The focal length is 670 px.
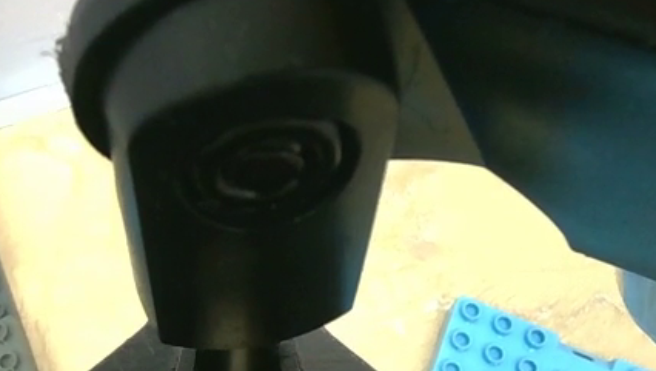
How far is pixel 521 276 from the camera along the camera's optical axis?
1.210 feet

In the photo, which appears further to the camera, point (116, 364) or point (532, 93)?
point (116, 364)

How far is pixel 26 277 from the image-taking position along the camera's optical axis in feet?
1.11

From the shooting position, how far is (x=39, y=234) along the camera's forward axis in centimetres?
35.1

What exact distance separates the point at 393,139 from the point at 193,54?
2.2 cm

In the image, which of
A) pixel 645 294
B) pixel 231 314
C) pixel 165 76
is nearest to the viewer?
pixel 165 76

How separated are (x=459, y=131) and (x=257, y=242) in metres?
0.02

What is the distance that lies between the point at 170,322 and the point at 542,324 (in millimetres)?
312

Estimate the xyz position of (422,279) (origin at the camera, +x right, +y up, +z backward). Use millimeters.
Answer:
(49, -50, -362)

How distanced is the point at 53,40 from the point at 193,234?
37.2 centimetres

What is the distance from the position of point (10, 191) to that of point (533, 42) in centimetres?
36.4

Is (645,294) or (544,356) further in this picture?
(544,356)

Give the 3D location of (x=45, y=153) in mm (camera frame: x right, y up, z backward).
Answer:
(-167, 19, -379)

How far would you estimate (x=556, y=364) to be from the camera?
1.064 ft

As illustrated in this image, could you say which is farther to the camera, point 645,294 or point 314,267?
point 645,294

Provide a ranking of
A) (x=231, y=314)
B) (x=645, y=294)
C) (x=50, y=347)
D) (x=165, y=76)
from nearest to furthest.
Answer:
(x=165, y=76), (x=231, y=314), (x=645, y=294), (x=50, y=347)

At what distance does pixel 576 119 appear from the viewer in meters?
0.06

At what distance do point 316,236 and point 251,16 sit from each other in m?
0.02

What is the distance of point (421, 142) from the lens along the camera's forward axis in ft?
0.24

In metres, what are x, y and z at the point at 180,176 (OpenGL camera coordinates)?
(-0.013, 0.001, -0.060)

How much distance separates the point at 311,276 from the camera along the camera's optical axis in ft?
0.24

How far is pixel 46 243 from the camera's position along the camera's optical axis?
1.144 ft

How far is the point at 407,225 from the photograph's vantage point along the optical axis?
0.38 metres
